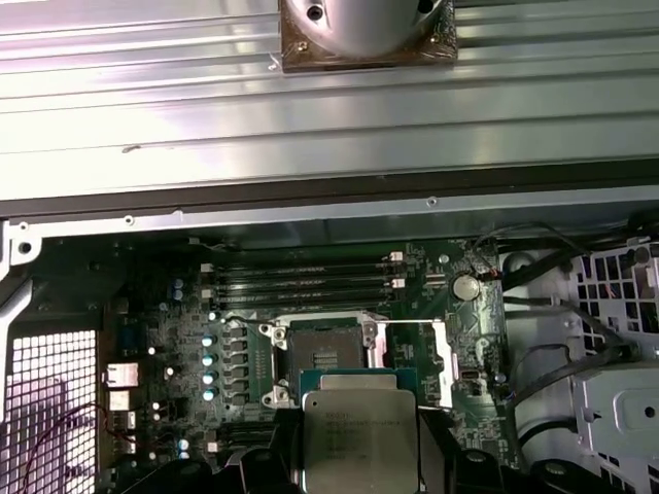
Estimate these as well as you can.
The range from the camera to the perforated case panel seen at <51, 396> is 9.7 inches.
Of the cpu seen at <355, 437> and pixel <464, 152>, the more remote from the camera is pixel <464, 152>.
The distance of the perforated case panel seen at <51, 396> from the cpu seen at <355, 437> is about 8.2 inches.
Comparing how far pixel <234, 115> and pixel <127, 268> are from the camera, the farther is pixel <234, 115>.
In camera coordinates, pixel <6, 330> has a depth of 7.7 inches.
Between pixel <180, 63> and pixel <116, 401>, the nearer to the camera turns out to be pixel <116, 401>.
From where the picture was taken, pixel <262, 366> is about 12.6 inches away.
